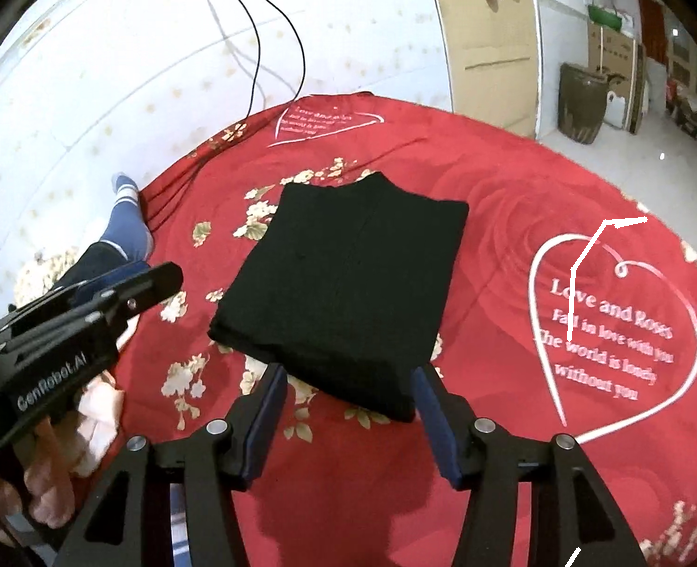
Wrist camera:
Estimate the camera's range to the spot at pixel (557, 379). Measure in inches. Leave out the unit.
6.3
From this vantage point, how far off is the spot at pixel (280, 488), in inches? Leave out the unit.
6.6
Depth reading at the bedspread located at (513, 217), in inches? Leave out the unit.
9.8
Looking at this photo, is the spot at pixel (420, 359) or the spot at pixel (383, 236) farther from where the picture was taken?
spot at pixel (383, 236)
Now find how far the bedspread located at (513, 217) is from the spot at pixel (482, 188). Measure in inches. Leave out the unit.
2.1
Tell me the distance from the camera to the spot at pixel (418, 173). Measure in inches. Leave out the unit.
12.6
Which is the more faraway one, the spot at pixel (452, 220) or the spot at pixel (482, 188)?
spot at pixel (482, 188)
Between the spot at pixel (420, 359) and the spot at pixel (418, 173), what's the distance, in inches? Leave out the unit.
9.2
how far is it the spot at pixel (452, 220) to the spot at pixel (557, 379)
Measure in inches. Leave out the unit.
6.4
